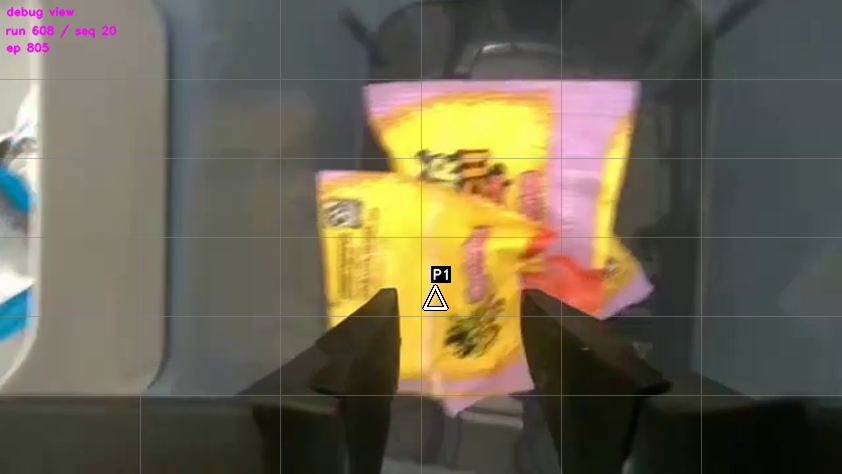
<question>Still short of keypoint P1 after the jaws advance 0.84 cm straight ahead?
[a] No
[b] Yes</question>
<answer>b</answer>
